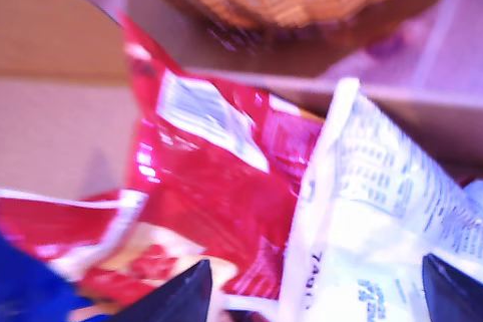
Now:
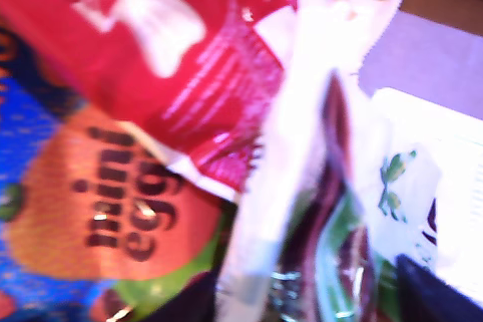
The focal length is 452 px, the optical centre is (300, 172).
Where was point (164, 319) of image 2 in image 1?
on the gripper
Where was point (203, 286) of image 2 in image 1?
on the gripper
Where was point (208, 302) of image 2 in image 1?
on the gripper
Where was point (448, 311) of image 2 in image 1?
on the gripper
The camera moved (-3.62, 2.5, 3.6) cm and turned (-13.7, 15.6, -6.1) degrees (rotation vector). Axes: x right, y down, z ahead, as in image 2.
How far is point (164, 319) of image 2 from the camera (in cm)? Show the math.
Match in image 1: it moves with the camera, so can't triangulate
Depth ≈ 9.5 cm
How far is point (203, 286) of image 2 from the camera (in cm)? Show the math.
Match in image 1: it moves with the camera, so can't triangulate
Depth ≈ 11.1 cm
